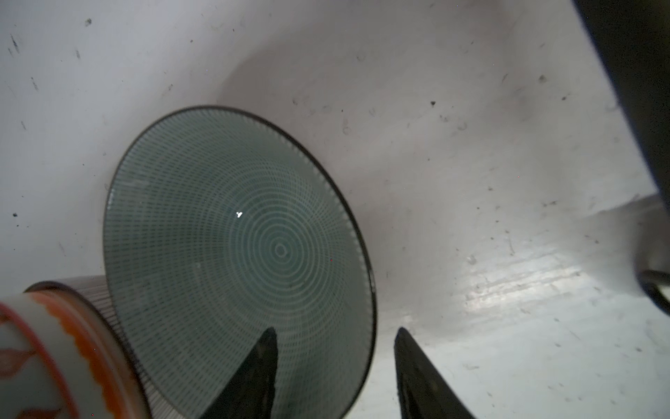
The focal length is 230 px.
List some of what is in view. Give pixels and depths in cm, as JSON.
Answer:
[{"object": "teal bowl", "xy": [231, 236], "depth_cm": 12.7}]

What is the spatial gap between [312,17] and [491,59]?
83mm

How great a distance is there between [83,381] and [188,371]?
0.03 metres

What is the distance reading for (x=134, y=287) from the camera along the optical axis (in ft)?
0.34

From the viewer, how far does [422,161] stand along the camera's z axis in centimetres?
10.8

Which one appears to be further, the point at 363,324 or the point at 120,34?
the point at 120,34

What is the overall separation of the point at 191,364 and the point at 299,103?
0.414 feet

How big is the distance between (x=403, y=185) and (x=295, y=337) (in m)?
0.09

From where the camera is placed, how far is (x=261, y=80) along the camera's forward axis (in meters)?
0.13

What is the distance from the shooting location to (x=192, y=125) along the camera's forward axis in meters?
0.08

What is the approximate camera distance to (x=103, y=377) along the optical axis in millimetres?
90

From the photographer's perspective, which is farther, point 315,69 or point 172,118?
point 315,69

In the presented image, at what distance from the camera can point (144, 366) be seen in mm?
97

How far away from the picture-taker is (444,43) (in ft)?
0.33

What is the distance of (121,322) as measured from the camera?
0.321 ft

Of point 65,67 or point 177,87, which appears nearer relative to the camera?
point 177,87

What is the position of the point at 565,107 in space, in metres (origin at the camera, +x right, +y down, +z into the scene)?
(0.088, -0.035, 0.089)

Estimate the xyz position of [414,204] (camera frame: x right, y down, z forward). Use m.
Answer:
(0.038, 0.000, 0.111)
